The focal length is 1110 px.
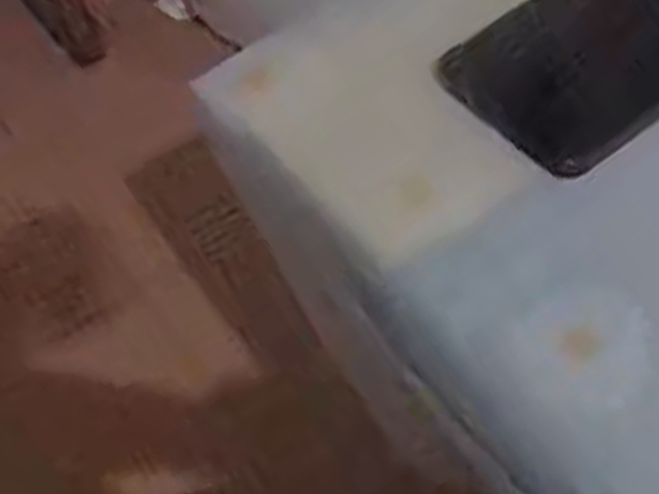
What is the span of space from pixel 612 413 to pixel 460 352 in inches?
2.09

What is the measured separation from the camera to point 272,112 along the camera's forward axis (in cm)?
41.9

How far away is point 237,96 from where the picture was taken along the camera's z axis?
17.13 inches

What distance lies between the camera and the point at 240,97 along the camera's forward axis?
434mm

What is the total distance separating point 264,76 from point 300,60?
0.050 feet

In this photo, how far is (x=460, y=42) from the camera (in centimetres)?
43.9

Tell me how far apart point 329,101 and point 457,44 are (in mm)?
59

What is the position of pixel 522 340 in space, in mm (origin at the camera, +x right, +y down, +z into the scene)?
(63, 31, 362)

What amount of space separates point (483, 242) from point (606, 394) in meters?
0.07

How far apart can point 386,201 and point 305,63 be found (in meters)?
0.08

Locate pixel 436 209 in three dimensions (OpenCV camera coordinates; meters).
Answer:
(0.038, -0.013, 0.391)

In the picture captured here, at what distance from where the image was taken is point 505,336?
0.36 meters

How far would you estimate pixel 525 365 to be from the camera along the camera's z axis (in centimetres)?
35.7

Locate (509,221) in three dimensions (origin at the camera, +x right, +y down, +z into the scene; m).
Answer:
(0.063, -0.009, 0.387)

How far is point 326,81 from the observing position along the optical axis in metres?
0.43

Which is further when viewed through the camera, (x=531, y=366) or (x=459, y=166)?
(x=459, y=166)

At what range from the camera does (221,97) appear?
43.9 centimetres

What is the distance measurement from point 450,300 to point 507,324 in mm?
21

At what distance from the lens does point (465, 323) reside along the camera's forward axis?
1.200 ft
